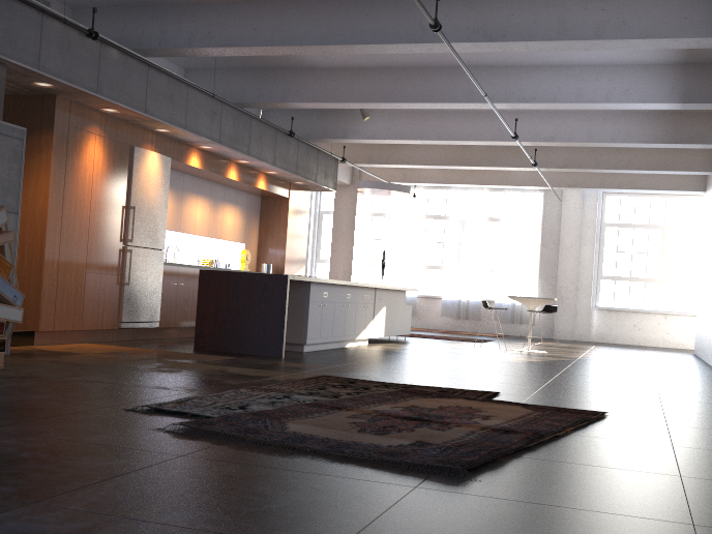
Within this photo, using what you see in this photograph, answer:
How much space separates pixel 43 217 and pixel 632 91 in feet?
24.2

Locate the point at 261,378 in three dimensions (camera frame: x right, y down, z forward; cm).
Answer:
(-83, 98, 802)

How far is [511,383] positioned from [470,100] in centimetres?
463

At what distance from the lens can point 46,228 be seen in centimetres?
980

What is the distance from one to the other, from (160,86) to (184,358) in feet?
11.5

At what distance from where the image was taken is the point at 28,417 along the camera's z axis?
4.97 metres

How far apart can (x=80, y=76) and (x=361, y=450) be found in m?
6.35

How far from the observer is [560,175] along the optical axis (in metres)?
20.6

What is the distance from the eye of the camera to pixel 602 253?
23.1 m

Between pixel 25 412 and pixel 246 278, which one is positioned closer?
pixel 25 412

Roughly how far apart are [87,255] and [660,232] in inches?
638

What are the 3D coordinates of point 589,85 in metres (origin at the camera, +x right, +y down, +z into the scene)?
(3.02, -2.35, 11.98)

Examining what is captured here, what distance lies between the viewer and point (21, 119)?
996 cm

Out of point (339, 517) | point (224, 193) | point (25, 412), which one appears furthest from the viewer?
point (224, 193)

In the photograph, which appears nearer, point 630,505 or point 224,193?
point 630,505

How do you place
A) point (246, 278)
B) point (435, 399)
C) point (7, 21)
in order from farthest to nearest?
point (246, 278), point (7, 21), point (435, 399)

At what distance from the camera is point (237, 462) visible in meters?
4.14

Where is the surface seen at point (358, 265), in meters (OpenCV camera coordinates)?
(0.06, -0.04, 22.25)

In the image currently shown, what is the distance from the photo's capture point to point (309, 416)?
5625 mm

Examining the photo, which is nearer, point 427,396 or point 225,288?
point 427,396

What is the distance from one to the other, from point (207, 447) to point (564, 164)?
14.4 metres

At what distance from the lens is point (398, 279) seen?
24330mm

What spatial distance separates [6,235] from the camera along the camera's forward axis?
23.8ft
